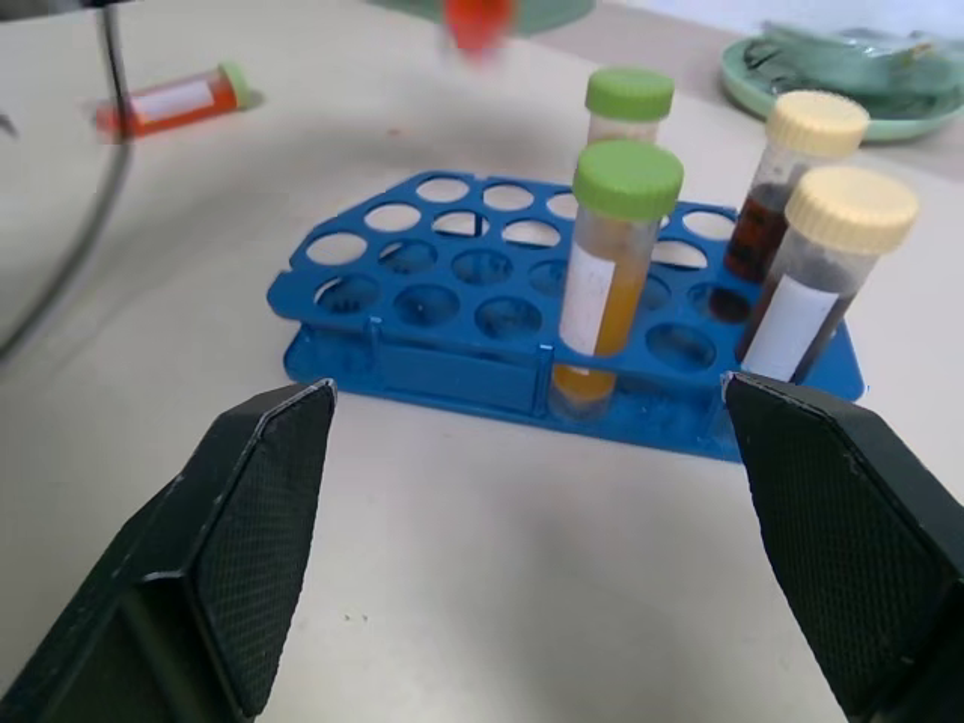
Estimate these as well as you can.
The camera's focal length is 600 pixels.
If tape were laid horizontally from the left edge of the picture, which would it reach only using more tape, the cream cap at (848, 210) or the green cap at (627, 179)?
The cream cap.
If the goal is to get the cream cap at (848, 210) farther from the photo's vertical midline, should I tap its right or left side?
Left.
